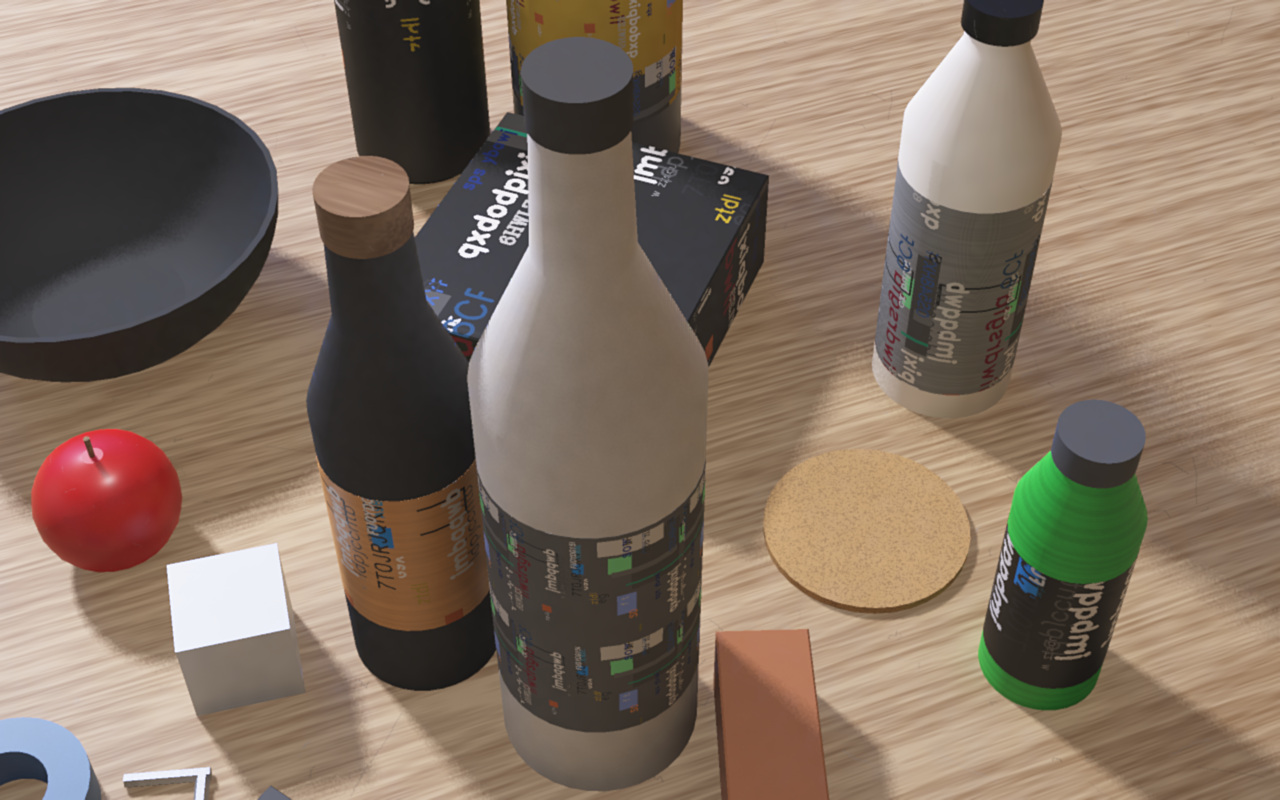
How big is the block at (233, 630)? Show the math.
Actual size ≈ 5.9 cm
Opposite edges: (218, 555), (248, 704)
Size in the image = sqrt((248 - 218)^2 + (704 - 555)^2) = 152 px
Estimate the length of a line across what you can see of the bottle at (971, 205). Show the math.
Actual size ≈ 6.3 cm
Opposite edges: (893, 195), (1044, 216)
Size in the image = sqrt((1044 - 893)^2 + (216 - 195)^2) = 152 px
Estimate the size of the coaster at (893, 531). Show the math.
Actual size ≈ 8.7 cm
Opposite edges: (763, 531), (969, 531)
Size in the image = 969 - 763 = 206 px
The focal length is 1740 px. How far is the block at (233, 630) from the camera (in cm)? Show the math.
Distance from the camera = focal length * actual size / size in the image = 1740 * 5.9 / 152 = 67.5 cm
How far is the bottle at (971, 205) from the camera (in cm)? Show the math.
Distance from the camera = focal length * actual size / size in the image = 1740 * 6.3 / 152 = 72.1 cm
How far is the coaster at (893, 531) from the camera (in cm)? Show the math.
Distance from the camera = focal length * actual size / size in the image = 1740 * 8.7 / 206 = 73.5 cm
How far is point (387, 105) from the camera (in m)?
0.865
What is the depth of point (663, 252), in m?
0.785
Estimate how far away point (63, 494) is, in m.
0.694
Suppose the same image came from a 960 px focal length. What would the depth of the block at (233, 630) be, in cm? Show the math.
Distance from the camera = focal length * actual size / size in the image = 960 * 5.9 / 152 = 37.3 cm
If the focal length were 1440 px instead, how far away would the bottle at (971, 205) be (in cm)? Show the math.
Distance from the camera = focal length * actual size / size in the image = 1440 * 6.3 / 152 = 59.7 cm
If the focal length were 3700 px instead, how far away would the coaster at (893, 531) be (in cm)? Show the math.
Distance from the camera = focal length * actual size / size in the image = 3700 * 8.7 / 206 = 156.3 cm
